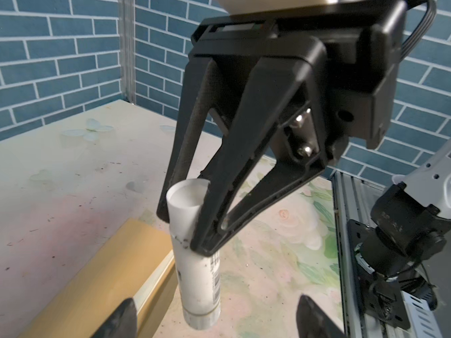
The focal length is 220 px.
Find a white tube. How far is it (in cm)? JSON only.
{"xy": [197, 269], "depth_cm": 11.3}
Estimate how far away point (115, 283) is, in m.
0.299
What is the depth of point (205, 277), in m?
0.117
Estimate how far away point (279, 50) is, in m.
0.086
